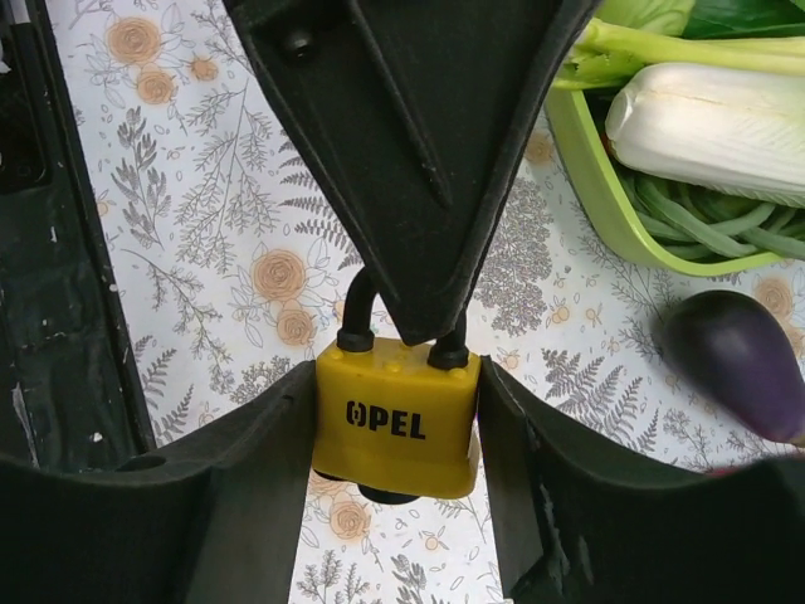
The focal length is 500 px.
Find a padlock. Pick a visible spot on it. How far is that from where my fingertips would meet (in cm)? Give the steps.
Where the fingertips would meet: at (398, 371), depth ≈ 14.9 cm
Padlock: at (398, 403), depth ≈ 12.6 cm
Ahead = object depth - fingertip depth = 12.6 - 14.9 = -2.3 cm
Right of the fingertips ≈ 0.0 cm
Down from the fingertips ≈ 0.5 cm
Straight-line distance = sqrt(ahead^2 + right^2 + down^2) = sqrt((-2.3)^2 + 0.0^2 + 0.5^2) = 2.4 cm
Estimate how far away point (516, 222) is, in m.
0.407
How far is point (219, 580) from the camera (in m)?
0.072
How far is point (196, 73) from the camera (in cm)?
38.3
